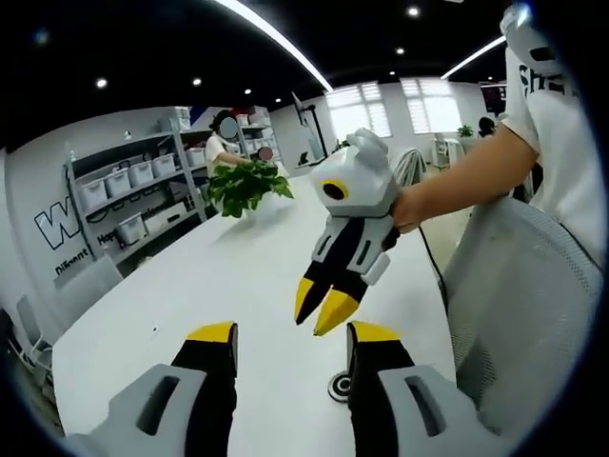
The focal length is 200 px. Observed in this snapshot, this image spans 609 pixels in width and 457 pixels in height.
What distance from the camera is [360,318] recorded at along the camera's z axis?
0.977 feet

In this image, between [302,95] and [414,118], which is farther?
[302,95]

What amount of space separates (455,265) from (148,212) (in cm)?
300.4

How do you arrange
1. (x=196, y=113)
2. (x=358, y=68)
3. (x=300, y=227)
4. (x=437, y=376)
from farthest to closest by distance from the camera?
1. (x=358, y=68)
2. (x=196, y=113)
3. (x=300, y=227)
4. (x=437, y=376)

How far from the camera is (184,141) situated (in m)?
2.462

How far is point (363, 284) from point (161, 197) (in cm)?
304.4

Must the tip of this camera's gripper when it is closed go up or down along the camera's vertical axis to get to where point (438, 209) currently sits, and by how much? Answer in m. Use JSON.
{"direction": "up", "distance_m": 0.091}

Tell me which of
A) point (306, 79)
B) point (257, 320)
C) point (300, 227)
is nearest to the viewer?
point (257, 320)

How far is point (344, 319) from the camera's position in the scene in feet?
0.553

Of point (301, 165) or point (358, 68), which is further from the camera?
point (358, 68)

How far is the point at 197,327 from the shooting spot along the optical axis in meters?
0.353

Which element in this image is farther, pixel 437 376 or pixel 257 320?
pixel 257 320

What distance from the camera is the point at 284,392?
203mm

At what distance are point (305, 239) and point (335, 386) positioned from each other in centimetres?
46.5

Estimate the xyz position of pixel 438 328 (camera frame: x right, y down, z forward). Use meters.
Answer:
(0.205, 0.143, 0.221)

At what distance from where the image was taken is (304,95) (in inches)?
196.19

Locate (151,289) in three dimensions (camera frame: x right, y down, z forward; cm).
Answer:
(-52.1, 20.1, 54.6)

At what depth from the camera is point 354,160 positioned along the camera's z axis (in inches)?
6.49

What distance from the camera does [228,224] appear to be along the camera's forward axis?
3.376 ft

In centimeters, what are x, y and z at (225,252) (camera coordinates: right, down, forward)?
(-27.0, 7.3, 68.9)

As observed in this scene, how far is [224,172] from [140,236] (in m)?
1.695

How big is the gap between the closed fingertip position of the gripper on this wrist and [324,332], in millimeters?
64

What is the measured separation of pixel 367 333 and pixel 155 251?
282.7 centimetres

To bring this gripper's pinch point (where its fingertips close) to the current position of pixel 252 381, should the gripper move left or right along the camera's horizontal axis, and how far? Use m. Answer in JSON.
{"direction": "left", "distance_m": 0.072}

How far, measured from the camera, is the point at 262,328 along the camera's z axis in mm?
327

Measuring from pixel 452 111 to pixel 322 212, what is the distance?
633.5cm

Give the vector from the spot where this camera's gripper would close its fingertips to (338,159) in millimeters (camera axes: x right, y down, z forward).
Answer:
(31, -125, 56)
